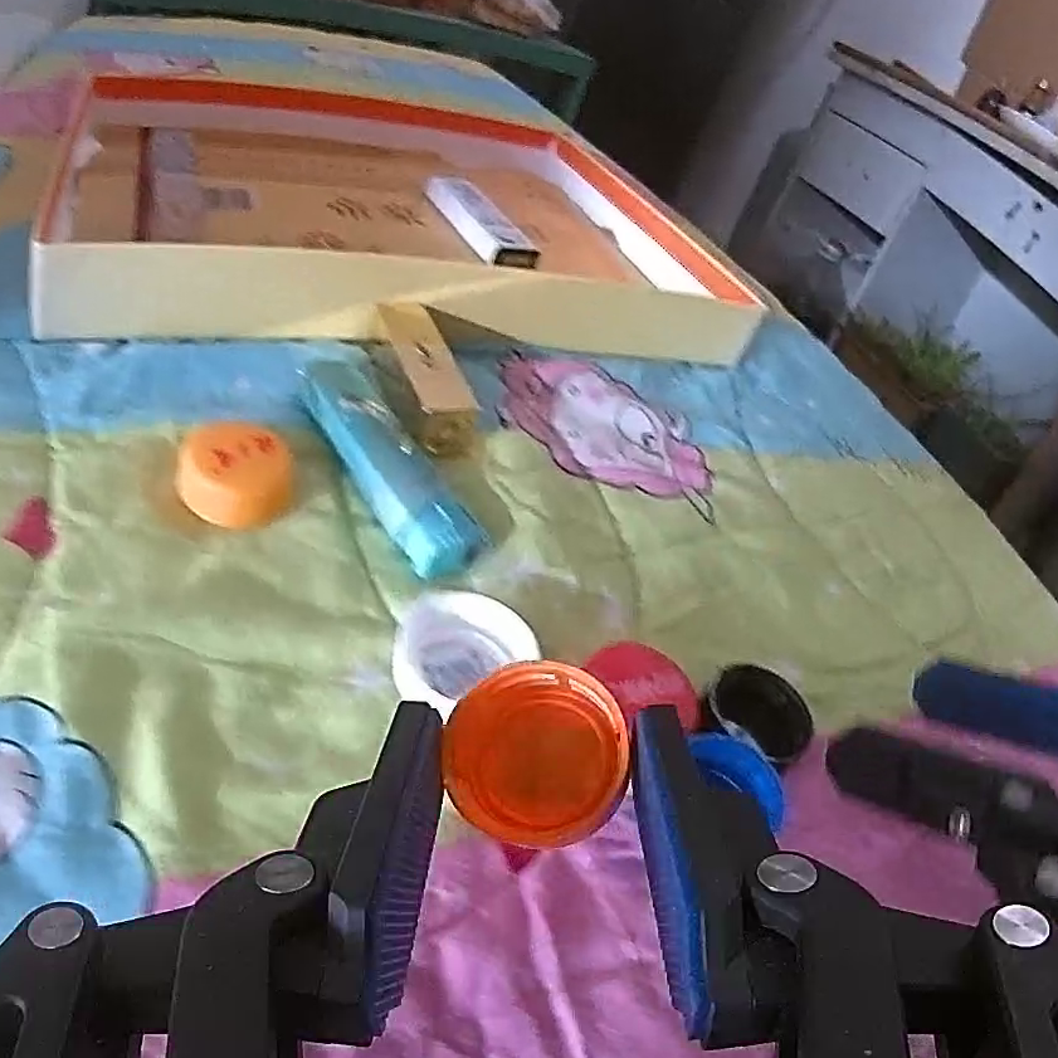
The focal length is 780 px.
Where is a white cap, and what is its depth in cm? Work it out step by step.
Location: (464, 649)
Edge pixels: (393, 675), (510, 610)
Span in the image = sqrt((510 - 393)**2 + (675 - 610)**2) = 134 px
Physical span ~ 3.1 cm
Depth = focal length * physical span / span in the image = 780 * 3.1 / 134 = 18.0 cm
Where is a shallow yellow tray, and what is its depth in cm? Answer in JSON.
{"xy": [367, 296], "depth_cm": 24.8}
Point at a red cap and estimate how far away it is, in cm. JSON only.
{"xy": [659, 673], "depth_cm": 18.0}
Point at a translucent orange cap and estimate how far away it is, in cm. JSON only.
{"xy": [537, 750], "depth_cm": 11.6}
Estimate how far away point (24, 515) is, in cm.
15.8
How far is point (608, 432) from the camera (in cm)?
27.2
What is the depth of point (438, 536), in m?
0.191
